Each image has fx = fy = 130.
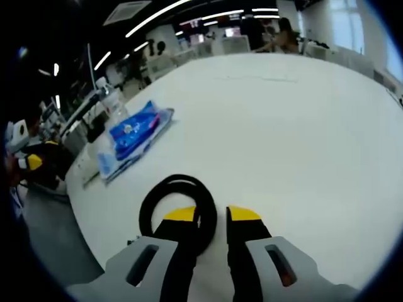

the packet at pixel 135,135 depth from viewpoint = 25.7 centimetres
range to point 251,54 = 70.2 centimetres
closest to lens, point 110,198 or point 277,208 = point 277,208
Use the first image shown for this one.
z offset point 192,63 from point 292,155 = 69.5 centimetres
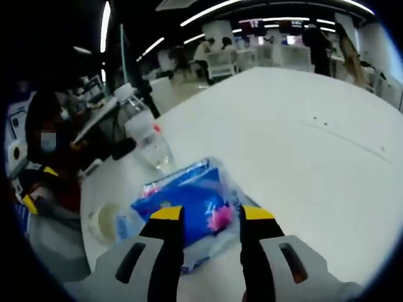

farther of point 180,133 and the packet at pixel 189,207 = point 180,133
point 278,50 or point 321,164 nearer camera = point 321,164
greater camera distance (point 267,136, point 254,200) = point 267,136
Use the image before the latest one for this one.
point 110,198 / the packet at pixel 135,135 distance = 14.1 centimetres
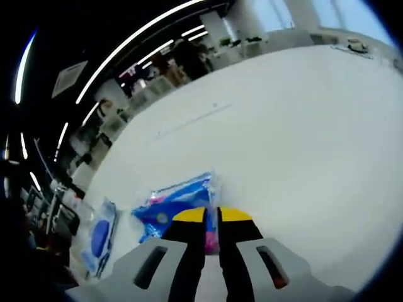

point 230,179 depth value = 18.1 centimetres
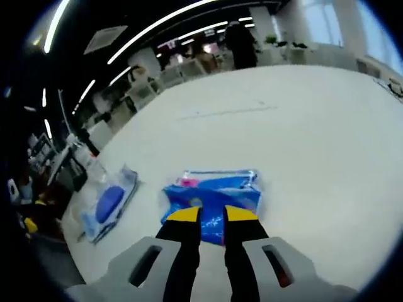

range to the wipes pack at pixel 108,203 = 21.4 centimetres
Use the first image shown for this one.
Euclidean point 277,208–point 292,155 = 7.7 centimetres
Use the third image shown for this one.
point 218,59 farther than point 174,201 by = 224.5 centimetres
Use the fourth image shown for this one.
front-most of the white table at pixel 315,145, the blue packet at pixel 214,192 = the blue packet
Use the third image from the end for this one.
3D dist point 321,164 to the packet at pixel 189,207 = 21.7 centimetres
